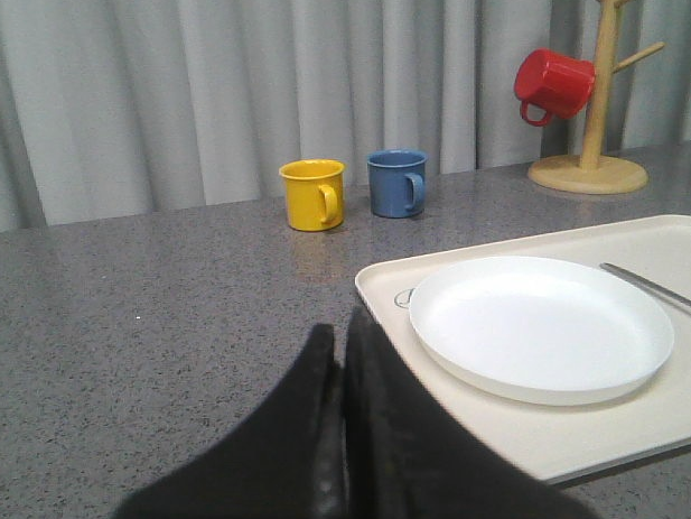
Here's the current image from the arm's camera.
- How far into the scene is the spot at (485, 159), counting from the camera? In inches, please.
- The camera is separated from the spot at (485, 159) by 33.2 inches.
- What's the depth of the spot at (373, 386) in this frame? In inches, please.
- The depth of the spot at (373, 386) is 3.4 inches.
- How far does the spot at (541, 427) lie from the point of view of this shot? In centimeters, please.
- In camera coordinates, the spot at (541, 427) has a depth of 33.0 centimeters.
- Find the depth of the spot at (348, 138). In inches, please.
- From the lens, the spot at (348, 138) is about 30.4 inches away.
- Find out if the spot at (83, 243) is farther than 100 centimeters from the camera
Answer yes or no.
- No.
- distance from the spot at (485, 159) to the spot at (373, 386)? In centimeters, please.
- The Euclidean distance from the spot at (485, 159) to the spot at (373, 386) measures 80.3 centimeters.
